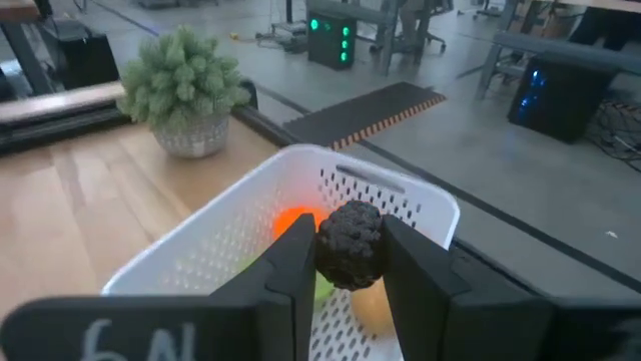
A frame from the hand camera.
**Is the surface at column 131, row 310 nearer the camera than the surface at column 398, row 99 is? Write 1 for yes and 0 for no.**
1

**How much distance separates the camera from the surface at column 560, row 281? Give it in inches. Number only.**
50.5

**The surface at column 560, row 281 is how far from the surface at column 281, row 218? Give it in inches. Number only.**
57.4

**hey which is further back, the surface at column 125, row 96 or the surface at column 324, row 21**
surface at column 324, row 21

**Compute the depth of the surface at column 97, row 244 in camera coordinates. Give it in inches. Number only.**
12.0

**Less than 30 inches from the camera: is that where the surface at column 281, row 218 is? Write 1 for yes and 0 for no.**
1

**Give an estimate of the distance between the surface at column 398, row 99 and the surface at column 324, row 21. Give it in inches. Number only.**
46.6

